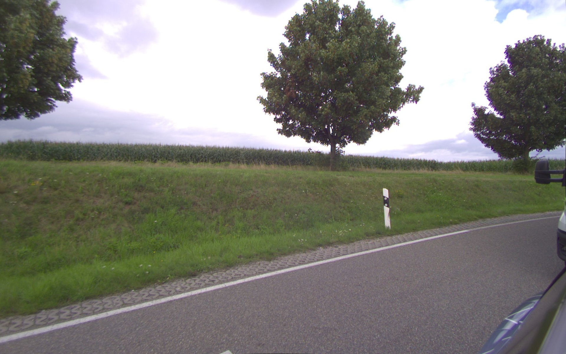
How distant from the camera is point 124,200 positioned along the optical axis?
6781mm

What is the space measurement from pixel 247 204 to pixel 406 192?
6742 millimetres

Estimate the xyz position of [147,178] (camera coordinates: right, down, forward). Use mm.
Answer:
(-3474, 113, 7714)

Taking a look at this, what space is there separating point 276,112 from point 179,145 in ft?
41.4

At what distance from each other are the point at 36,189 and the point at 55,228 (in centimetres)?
120

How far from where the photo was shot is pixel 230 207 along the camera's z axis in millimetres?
7812

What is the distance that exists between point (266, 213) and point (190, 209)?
77.6 inches

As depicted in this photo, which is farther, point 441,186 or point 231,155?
point 231,155

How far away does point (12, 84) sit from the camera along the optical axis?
39.4 feet

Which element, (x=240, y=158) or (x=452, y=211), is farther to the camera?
(x=240, y=158)

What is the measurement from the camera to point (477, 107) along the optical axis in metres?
27.5

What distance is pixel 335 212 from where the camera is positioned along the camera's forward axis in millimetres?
8985

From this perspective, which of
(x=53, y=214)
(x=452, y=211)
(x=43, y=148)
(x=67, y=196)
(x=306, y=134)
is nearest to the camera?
(x=53, y=214)

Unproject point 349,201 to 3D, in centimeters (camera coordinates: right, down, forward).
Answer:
(238, 90, 993)

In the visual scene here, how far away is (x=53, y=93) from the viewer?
14.2 metres

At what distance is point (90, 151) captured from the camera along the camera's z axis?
22.9 m

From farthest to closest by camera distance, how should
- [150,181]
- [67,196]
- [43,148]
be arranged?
[43,148], [150,181], [67,196]

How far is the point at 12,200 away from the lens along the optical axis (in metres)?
5.79

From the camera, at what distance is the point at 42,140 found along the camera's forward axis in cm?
2493

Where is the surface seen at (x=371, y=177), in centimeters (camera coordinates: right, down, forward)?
(373, 16, 1184)

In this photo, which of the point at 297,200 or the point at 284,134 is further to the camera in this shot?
the point at 284,134

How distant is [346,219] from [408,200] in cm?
380

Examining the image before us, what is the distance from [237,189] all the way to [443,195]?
8534 millimetres
